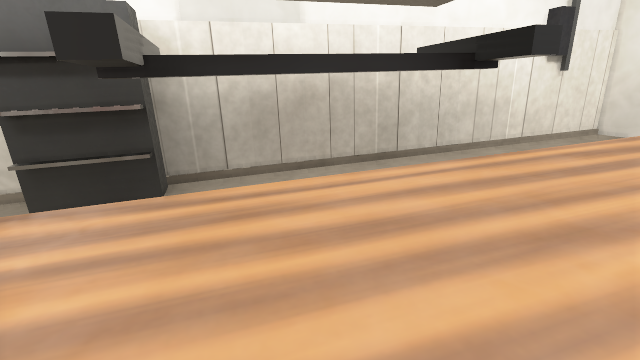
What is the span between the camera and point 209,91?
10.386ft

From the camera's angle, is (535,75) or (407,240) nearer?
(407,240)

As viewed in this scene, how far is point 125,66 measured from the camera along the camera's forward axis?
1.47 metres

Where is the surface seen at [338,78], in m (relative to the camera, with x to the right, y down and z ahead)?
(0.208, -1.143, 3.547)

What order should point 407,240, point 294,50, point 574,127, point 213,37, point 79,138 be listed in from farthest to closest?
point 574,127 > point 294,50 > point 213,37 > point 79,138 > point 407,240

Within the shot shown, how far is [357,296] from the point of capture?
137mm

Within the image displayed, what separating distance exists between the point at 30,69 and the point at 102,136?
637 millimetres

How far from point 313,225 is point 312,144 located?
347.9 cm

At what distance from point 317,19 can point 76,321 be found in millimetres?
3680

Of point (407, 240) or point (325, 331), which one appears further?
point (407, 240)

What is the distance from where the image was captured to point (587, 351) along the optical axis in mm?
106

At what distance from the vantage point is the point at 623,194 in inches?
9.51

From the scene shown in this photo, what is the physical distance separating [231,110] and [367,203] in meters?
3.27

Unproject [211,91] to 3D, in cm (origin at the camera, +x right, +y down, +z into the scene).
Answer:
(-109.3, -89.1, 317.1)

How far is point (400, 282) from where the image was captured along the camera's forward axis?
146 millimetres

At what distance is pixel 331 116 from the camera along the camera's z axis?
3.64 meters

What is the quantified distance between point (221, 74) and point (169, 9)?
189.6cm

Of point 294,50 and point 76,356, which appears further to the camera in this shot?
point 294,50

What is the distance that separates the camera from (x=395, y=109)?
3.88 metres

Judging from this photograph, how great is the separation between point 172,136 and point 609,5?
622.6cm

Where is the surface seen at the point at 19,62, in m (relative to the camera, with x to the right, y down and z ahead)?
(-2.200, -0.860, 2.305)

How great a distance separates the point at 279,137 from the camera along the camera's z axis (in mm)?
3514

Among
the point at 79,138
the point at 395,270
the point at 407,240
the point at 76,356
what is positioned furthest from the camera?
the point at 79,138
